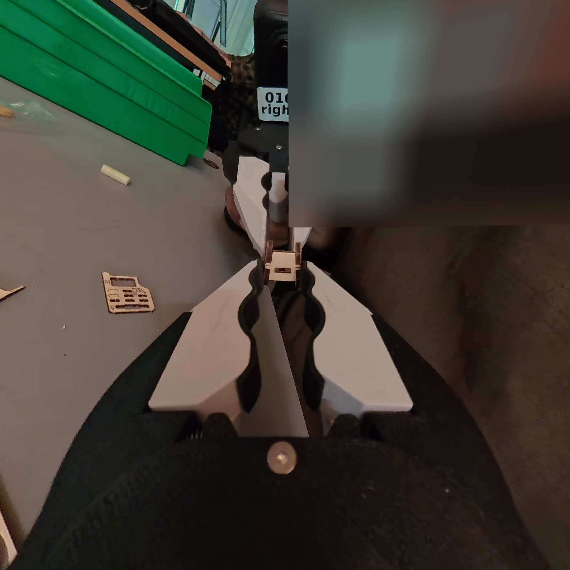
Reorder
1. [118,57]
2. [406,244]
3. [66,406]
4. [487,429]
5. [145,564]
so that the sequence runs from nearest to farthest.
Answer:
[145,564], [66,406], [487,429], [406,244], [118,57]

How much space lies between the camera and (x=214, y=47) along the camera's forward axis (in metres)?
1.383

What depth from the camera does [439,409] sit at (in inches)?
2.45

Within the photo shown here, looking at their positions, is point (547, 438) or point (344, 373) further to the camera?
point (547, 438)

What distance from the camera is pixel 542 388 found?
0.448 ft

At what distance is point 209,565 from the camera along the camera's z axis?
37 millimetres

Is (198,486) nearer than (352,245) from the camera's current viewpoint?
Yes

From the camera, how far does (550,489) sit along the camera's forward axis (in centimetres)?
12.5

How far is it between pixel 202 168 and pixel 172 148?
0.075 metres

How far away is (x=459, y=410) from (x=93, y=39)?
453 mm

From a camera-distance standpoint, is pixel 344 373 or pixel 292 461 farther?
pixel 344 373

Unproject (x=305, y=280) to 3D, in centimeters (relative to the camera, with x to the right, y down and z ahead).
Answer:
(1.1, -0.2, 12.4)

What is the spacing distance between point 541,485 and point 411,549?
15.7 centimetres

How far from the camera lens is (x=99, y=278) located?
0.594 ft

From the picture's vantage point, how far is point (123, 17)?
1146 mm

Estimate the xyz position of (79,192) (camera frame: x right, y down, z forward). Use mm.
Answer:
(-187, -84, 231)

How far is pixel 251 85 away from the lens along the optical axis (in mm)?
1495

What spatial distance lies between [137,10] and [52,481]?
1.652m

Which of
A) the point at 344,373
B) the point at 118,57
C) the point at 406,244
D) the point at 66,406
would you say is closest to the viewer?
the point at 344,373

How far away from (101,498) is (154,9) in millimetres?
1684

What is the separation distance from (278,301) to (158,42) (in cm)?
161.1

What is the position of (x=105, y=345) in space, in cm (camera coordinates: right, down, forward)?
(-10.8, 3.7, 15.1)

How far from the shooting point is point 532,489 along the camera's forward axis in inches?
5.12
